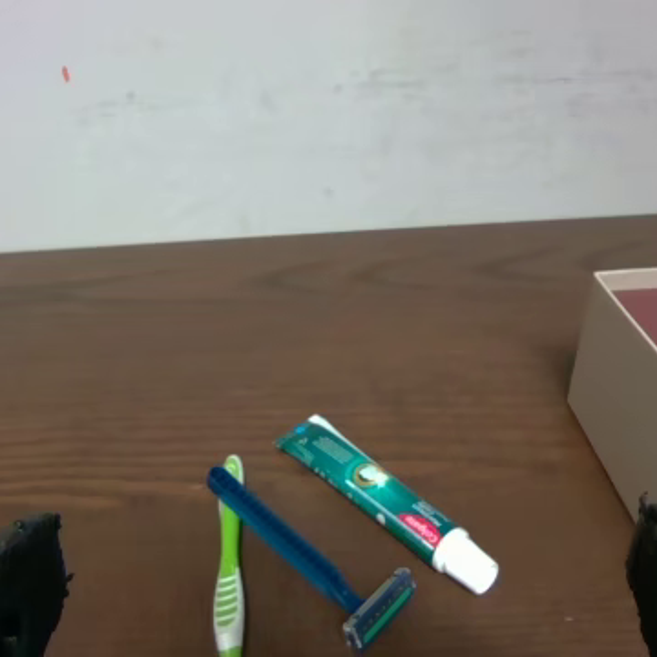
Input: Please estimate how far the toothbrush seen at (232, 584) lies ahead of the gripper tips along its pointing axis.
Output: 11.0 cm
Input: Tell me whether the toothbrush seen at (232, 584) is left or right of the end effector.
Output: Left
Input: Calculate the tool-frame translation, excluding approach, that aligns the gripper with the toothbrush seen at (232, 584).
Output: Left by 4.4 cm and down by 13.9 cm
